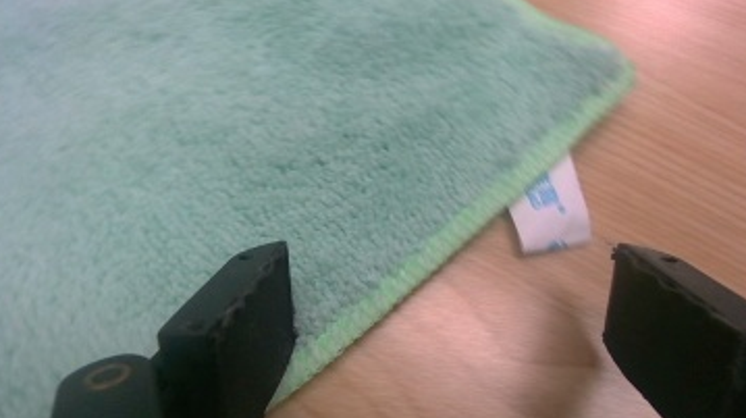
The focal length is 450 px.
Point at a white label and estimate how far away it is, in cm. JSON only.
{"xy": [551, 209], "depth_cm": 12.1}
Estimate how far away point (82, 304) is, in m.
0.091
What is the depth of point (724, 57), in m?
0.148
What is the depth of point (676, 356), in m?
0.072
